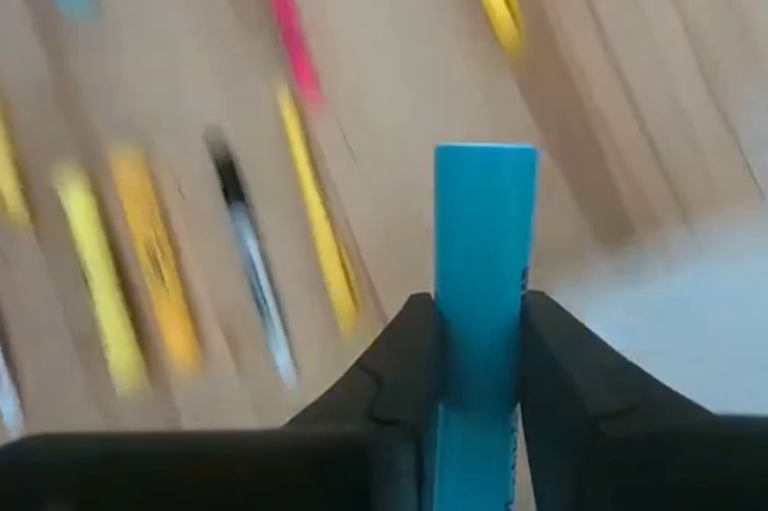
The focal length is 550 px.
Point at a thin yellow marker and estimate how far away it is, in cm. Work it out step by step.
Position in the image: (335, 269)
Opposite edges: (279, 84), (354, 329)
Span in the image = sqrt((354 - 279)^2 + (329 - 84)^2) = 256 px
Actual span: about 14.1 cm
Depth = focal length * actual span / span in the image = 550 * 14.1 / 256 = 30.3 cm
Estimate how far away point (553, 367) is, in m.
0.075
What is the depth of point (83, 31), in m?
0.317
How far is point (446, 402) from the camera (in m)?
0.099
